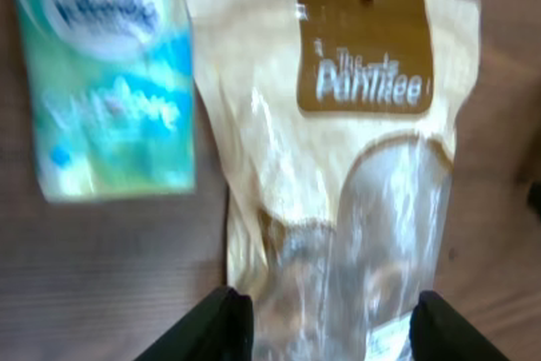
How far does the camera sit from the pale green packet at (104,26)? Use a full sentence.
The camera is separated from the pale green packet at (104,26) by 14 cm.
As the gripper's camera sees it, which way, up or down, to aim at the pale green packet at (104,26)? Use a full sentence.
As shown by the wrist cam, the gripper reaches the pale green packet at (104,26) in aim by moving up.
Tell me the sideways distance I'd have to cover to line up with the pale green packet at (104,26). Use a full sentence.
The arm's lateral step to align the jaws with the pale green packet at (104,26) is 7 cm to the left.
